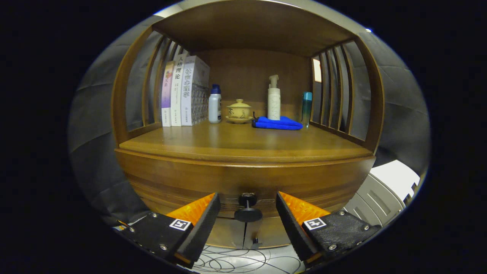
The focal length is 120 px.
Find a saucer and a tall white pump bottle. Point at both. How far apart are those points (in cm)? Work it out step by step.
Saucer: pixel (238, 121), depth ≈ 36.8 cm
Tall white pump bottle: pixel (273, 99), depth ≈ 38.0 cm
Gap across the image ≈ 14.1 cm
Depth gap = 38.0 - 36.8 = 1.2 cm
Distance = √(gap across the image² + depth gap²) = √(14.1² + 1.2²) = 14.2 cm
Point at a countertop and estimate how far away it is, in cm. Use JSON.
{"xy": [228, 146], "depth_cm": 18.6}
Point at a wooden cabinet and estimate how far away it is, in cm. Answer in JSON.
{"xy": [243, 179], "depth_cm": 14.9}
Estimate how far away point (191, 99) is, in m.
0.307
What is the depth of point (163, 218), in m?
0.061
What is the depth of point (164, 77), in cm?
25.6
